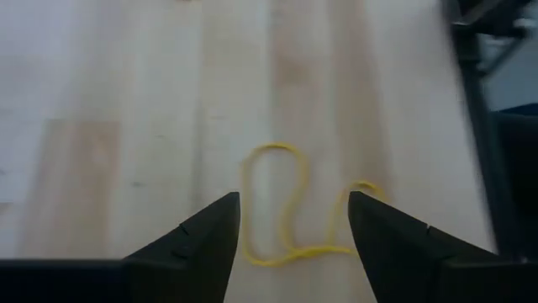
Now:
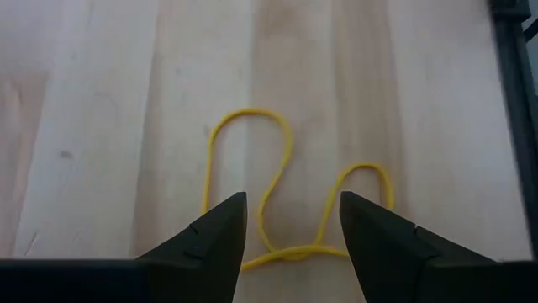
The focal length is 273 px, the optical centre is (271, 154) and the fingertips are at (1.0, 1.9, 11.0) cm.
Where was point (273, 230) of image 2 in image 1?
[294, 236]
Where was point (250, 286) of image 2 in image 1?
[277, 278]
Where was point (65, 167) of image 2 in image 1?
[136, 194]
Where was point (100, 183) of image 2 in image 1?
[162, 205]
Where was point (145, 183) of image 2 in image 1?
[195, 204]
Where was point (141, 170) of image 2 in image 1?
[192, 194]
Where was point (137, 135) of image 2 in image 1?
[187, 167]
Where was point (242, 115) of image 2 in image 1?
[266, 149]
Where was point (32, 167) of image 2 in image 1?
[112, 194]
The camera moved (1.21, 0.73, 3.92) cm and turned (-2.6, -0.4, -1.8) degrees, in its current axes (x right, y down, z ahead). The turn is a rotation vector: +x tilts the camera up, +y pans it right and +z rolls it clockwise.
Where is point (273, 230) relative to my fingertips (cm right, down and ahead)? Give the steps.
Match in image 1: (294, 236)
Lens distortion: small, but there's too little parallax to triangulate reliably
Depth by eye ≈ 12.1 cm
Right of the camera = (x − centre x) × depth / focal length = (273 − 271) × 12.1 / 273 = 0.1 cm
Down from the camera = (y − centre y) × depth / focal length = (230 − 154) × 12.1 / 273 = 3.4 cm
From the fingertips = (right, down, depth) − fingertips = (0.1, 3.4, 12.1) − (1.0, 1.9, 11.0) = (-0.9, 1.5, 1.1) cm
Would the fingertips close on that exact spot? maybe
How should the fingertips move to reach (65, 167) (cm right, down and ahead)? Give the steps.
Match in image 1: (136, 194)
Lens distortion: small
Corrected for the turn = (136, 194) rotated by (2.6, 0.4, 1.8) degrees = (138, 177)
Parallax in x = 138 − 65 = 73 px
Pixels from centre = 138 − 271 = -133 px
Depth = (focal length × move right − pixels from centre × move ahead) / parallax = (273 × 1.21 − (-133) × 3.92) / 73 = (330.33 − (-521.36)) / 73 = 851.69 / 73 = 11.7 cm
Right of the camera = (x − centre x) × depth / focal length = (65 − 271) × 11.7 / 273 = -8.8 cm
Down from the camera = (y − centre y) × depth / focal length = (167 − 154) × 11.7 / 273 = 0.6 cm
From the fingertips = (right, down, depth) − fingertips = (-8.8, 0.6, 11.7) − (1.0, 1.9, 11.0) = (-9.8, -1.3, 0.7) cm
Would the fingertips close on that exact spot? no
